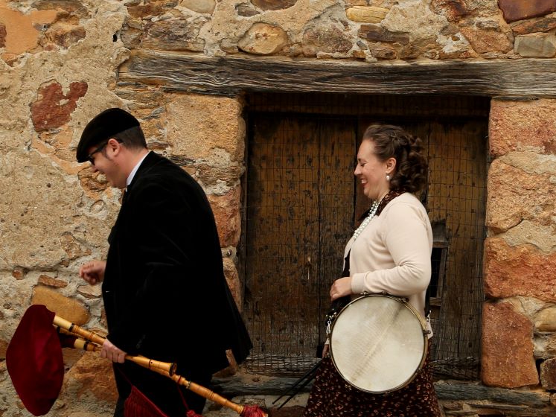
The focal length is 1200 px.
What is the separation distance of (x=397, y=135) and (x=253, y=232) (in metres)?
0.97

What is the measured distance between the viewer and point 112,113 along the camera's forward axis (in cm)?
400

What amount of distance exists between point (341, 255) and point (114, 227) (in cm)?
109

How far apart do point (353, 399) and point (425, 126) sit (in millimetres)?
1201

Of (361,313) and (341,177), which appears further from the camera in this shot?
(341,177)

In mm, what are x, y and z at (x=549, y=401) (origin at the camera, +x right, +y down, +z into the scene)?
(1002, 712, 4417)

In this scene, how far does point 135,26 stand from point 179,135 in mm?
442

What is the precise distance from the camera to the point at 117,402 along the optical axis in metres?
4.39

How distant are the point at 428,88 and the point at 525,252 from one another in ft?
2.31

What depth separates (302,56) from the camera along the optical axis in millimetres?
4463

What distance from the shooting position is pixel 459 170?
4.68 meters

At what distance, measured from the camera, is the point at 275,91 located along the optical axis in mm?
4506

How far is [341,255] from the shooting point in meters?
4.79

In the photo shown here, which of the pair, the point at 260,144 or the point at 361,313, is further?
the point at 260,144

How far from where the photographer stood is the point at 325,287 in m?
4.82

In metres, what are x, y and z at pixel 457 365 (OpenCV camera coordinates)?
(0.71, 0.62, 4.73)

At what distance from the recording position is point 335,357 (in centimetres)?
398

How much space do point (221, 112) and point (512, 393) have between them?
4.93 feet

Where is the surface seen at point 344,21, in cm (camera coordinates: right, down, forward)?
(25, -69, 443)

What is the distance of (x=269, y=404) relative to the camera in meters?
4.56
